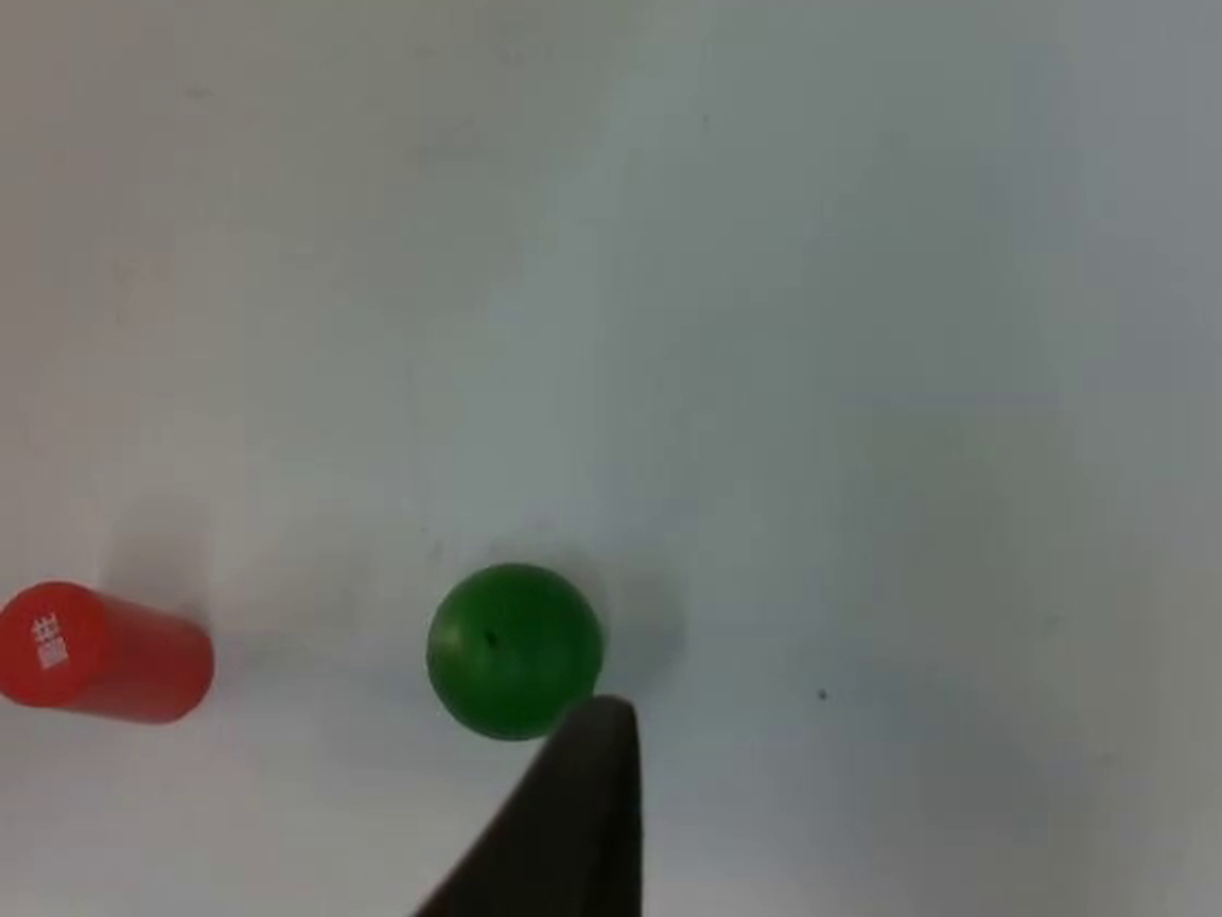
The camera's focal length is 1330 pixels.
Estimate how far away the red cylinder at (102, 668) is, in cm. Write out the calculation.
Real span ≈ 2.8 cm
Opposite edges: (96, 715), (113, 599)
Apparent span = √((113 - 96)² + (715 - 599)²) = 117 px
Distance = focal length · real span / apparent span = 1330 · 2.8 / 117 = 31.8 cm
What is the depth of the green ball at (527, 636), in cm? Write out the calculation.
Real span ≈ 4.1 cm
Opposite edges: (448, 707), (577, 593)
Apparent span = √((577 - 448)² + (707 - 593)²) = 172 px
Distance = focal length · real span / apparent span = 1330 · 4.1 / 172 = 31.7 cm
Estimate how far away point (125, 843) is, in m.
0.347
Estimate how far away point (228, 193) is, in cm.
40.7
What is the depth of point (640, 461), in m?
0.373
